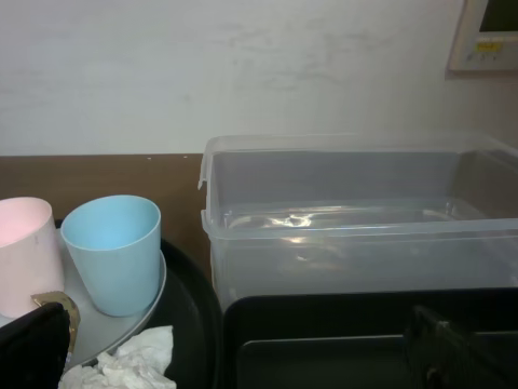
- Horizontally speaking, is the light-blue cup located at (111,227) between the pink cup located at (25,250) and the left edge of the image? Format: JSON
- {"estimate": "no"}
- Suppose someone mistakenly exchanged the positions of the pink cup located at (25,250) and the light-blue cup located at (111,227). Would the light-blue cup located at (111,227) end up on the left or right of the pink cup located at (25,250) from this camera's view? Format: JSON
- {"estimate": "left"}
